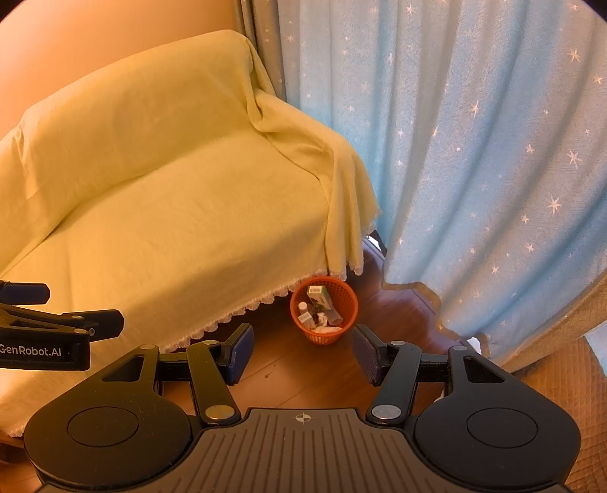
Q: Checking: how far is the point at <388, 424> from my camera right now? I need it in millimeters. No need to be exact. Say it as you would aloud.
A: Forty-eight millimetres.
